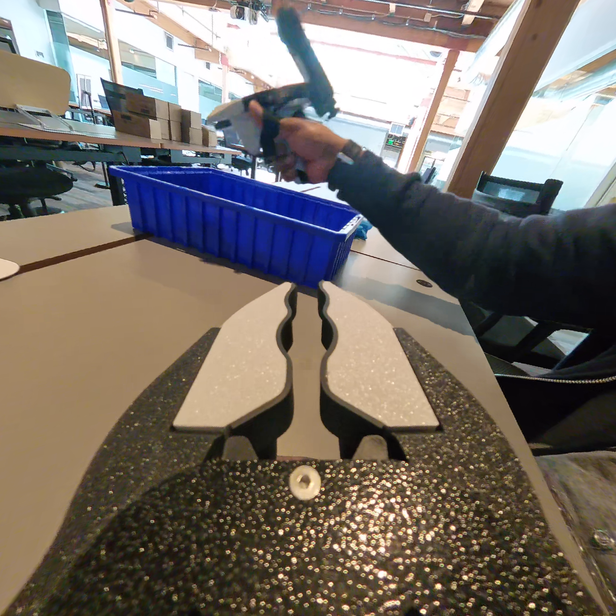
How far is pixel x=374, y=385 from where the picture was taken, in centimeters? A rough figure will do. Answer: 7 cm
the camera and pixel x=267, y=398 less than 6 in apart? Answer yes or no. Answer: yes
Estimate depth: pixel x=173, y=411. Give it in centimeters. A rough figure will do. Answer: 7 cm
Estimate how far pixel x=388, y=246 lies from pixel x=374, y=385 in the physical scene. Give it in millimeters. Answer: 739 mm
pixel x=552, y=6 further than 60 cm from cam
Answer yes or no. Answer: yes
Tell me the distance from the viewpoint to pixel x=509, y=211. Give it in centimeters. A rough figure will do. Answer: 86 cm
